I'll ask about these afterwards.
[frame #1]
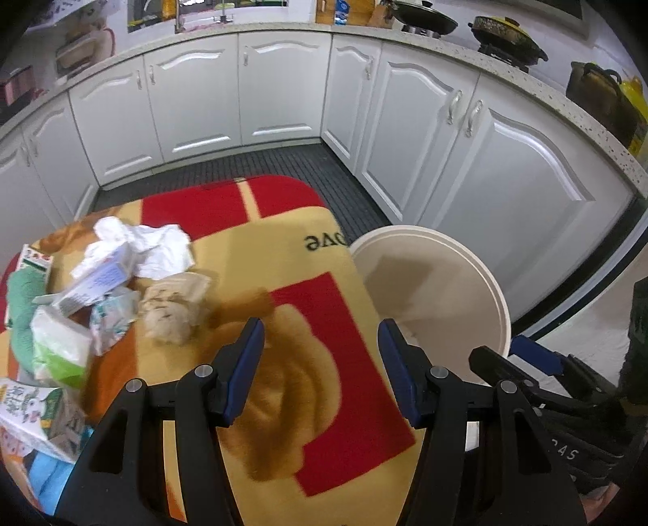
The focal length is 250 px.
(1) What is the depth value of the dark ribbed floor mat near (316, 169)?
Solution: About 1232 mm.
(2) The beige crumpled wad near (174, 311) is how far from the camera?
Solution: About 142 mm.
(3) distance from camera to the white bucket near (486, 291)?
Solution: About 327 mm.
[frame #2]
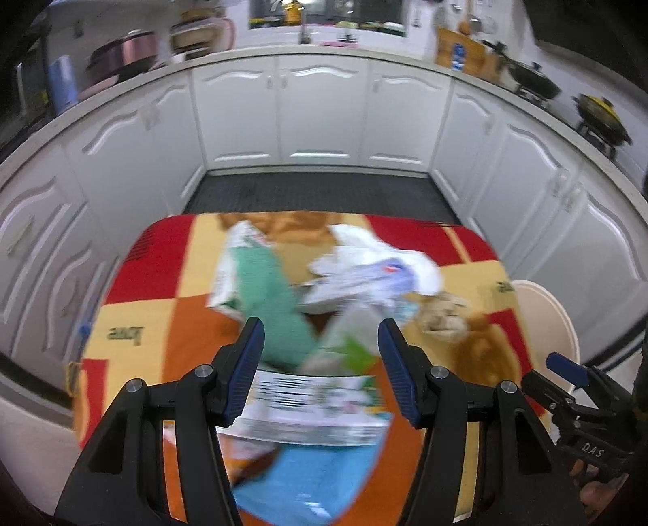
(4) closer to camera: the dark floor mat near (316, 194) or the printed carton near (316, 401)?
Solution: The printed carton.
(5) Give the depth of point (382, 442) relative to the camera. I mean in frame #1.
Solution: About 136 mm.
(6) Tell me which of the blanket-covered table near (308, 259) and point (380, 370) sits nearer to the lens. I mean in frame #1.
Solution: Point (380, 370).
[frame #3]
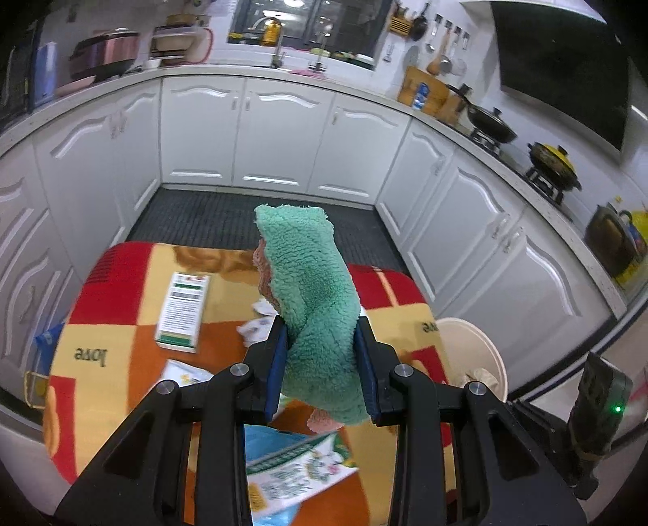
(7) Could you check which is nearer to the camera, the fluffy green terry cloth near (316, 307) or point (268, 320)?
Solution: The fluffy green terry cloth near (316, 307).
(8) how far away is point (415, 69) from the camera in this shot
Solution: About 1120 mm.
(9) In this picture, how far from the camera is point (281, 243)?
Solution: About 115 mm.
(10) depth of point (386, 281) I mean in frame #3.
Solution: About 434 mm.
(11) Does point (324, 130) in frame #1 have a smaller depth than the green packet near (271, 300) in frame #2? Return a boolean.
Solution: False
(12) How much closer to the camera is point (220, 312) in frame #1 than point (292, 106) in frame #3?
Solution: 903 mm.
